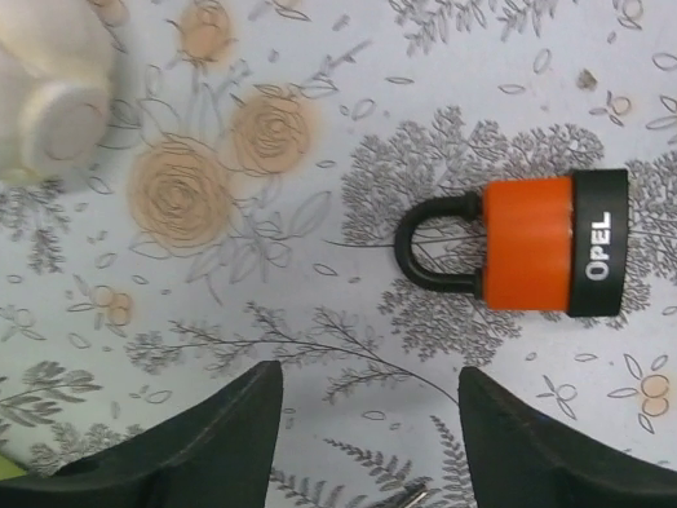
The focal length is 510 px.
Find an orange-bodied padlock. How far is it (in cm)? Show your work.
Pixel: (557, 232)
Edges: (394, 243), (627, 243)
Size in pixels = 627 - 394 = 233 px
Actual size ≈ 7.3 cm
Depth = focal length * actual size / size in pixels = 510 * 7.3 / 233 = 16.0 cm
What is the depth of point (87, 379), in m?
0.206
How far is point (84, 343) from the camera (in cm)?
20.2
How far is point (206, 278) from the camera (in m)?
0.191
